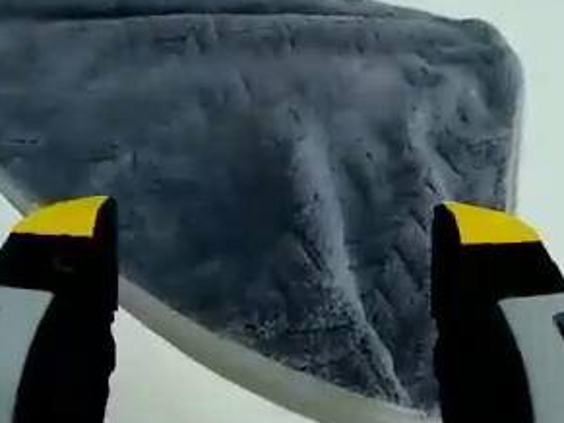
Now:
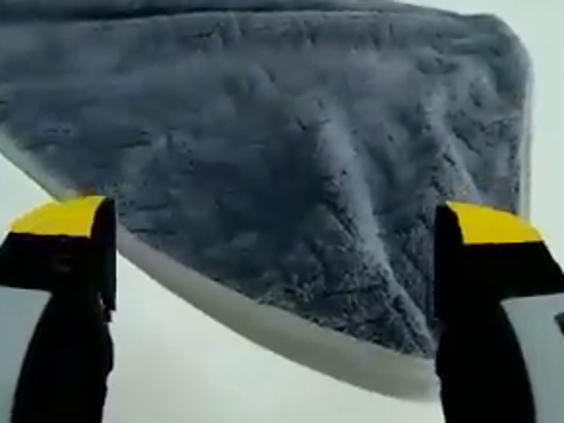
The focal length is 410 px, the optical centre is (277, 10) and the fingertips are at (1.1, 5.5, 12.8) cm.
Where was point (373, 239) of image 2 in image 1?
[342, 273]
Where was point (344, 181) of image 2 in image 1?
[315, 208]
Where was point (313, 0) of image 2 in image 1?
[297, 2]
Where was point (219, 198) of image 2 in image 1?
[186, 218]
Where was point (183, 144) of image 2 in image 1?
[148, 161]
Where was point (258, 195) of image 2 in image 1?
[226, 216]
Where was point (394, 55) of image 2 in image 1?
[379, 62]
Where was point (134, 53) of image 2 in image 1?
[108, 56]
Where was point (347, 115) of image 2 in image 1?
[325, 130]
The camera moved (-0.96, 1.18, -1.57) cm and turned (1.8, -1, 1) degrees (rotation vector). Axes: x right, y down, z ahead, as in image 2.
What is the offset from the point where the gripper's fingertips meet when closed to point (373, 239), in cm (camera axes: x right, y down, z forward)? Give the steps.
Match in image 1: (342, 273)
Lens distortion: too large to triangulate
Estimated depth ≈ 14.9 cm
Right of the camera ≈ 4.0 cm
Down from the camera ≈ 9.6 cm
From the fingertips = (right, down, depth) − fingertips = (4.0, 9.6, 14.9) − (1.1, 5.5, 12.8) = (2.9, 4.1, 2.1) cm
If I closed now, would that point be between the fingertips? no
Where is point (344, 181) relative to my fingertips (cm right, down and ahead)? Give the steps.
Match in image 1: (315, 208)
Lens distortion: too large to triangulate
Estimated depth ≈ 17.7 cm
Right of the camera ≈ 3.1 cm
Down from the camera ≈ 8.0 cm
From the fingertips = (right, down, depth) − fingertips = (3.1, 8.0, 17.7) − (1.1, 5.5, 12.8) = (2.0, 2.5, 4.9) cm
If I closed now, would that point be between the fingertips? no
